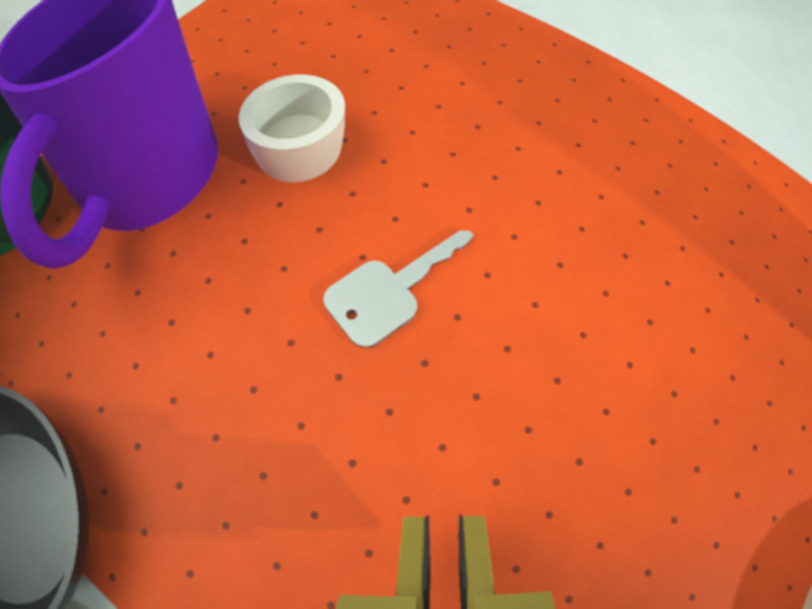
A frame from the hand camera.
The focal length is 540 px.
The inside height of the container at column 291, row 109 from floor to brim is 1.7 cm.
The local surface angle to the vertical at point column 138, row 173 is 0 deg.
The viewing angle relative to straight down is 25 deg.
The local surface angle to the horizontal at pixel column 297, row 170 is 82 deg.
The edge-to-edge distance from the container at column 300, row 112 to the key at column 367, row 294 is 4.5 cm.
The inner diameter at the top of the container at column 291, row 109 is 3.1 cm.
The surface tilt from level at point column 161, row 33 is 90 deg.
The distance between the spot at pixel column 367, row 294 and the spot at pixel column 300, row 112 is 8.9 cm.
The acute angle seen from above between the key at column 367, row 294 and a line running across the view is 38 deg.
